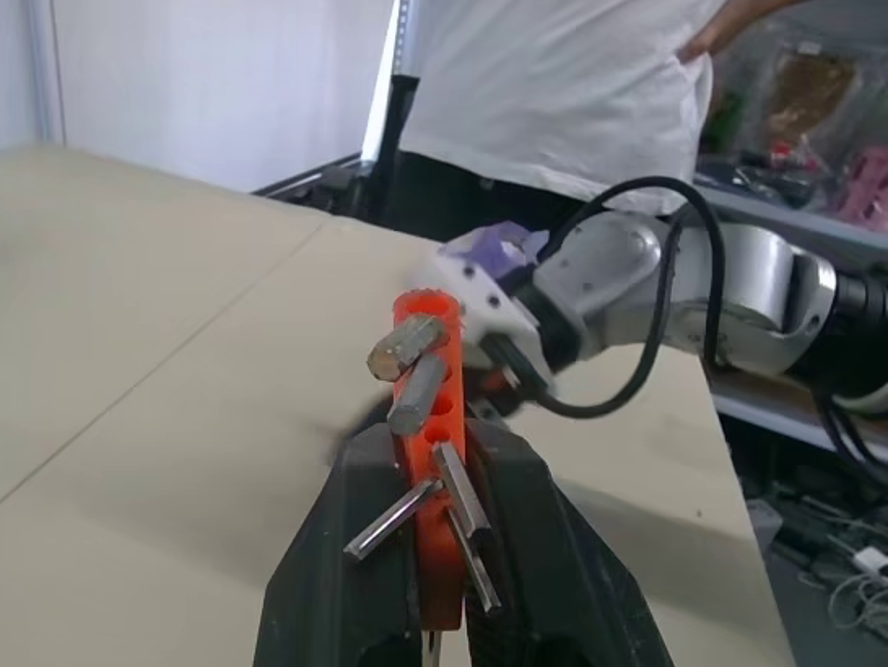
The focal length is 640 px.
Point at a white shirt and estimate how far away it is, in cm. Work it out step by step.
Location: (514, 114)
Edge pixels: (415, 98), (709, 98)
Apparent size = 709 - 415 = 294 px
Actual size ≈ 40.1 cm
Depth = focal length * actual size / apparent size = 640 * 40.1 / 294 = 87.3 cm
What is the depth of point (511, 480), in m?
0.074
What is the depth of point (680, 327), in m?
0.293
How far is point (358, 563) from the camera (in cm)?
6.4
